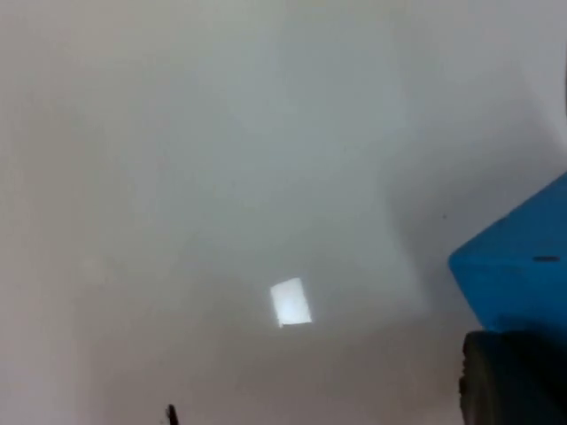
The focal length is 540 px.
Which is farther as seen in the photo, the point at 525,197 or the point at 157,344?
the point at 525,197

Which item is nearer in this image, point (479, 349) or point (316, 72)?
point (479, 349)

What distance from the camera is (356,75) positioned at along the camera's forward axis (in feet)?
0.451

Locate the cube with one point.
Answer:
[518, 266]

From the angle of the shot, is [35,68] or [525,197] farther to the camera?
[525,197]

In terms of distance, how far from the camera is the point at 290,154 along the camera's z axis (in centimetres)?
13.1

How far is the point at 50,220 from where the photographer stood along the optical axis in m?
0.114

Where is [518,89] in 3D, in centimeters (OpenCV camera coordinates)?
(6.4, -3.7, 15.2)

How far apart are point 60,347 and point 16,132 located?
45mm

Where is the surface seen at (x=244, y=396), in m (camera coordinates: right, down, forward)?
(-0.010, 0.040, 0.124)

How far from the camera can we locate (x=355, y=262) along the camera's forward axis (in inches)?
5.28

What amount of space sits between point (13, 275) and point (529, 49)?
0.143 m

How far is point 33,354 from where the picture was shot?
4.40 inches

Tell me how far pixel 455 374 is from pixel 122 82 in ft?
0.352

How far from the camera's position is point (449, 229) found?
14.3 cm

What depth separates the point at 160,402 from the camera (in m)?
0.119

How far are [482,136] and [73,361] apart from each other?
11.5 centimetres

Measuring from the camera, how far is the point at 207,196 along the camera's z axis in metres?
0.124
